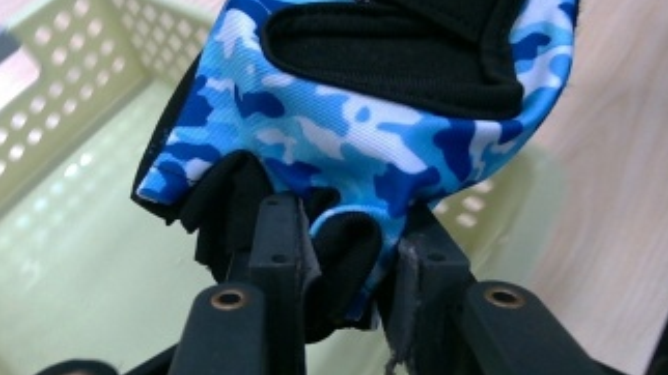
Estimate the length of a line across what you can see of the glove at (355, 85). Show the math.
Actual size ≈ 6.1 cm
Edges: (223, 11), (499, 167)
Size in pixels = sqrt((499 - 223)^2 + (167 - 11)^2) = 317 px
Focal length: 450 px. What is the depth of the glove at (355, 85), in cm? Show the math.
Distance = focal length * actual size / size in pixels = 450 * 6.1 / 317 = 8.7 cm
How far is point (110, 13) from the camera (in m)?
0.29
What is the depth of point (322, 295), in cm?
8.6
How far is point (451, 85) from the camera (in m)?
0.08
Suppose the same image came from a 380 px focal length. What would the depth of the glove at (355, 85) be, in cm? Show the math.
Distance = focal length * actual size / size in pixels = 380 * 6.1 / 317 = 7.3 cm
